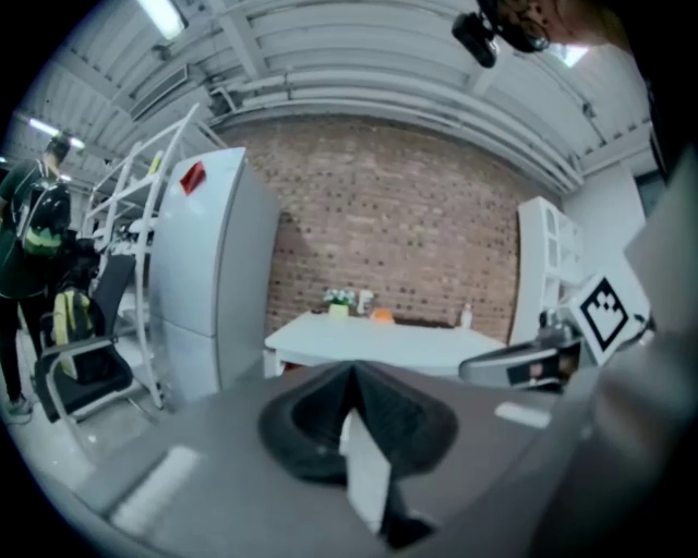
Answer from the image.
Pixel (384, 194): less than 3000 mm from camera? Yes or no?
Yes.
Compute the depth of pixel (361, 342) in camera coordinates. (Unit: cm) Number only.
65.0
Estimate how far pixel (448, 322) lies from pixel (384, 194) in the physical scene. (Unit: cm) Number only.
107.0
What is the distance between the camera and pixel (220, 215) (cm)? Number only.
53.7
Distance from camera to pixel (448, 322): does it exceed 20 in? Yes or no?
Yes.
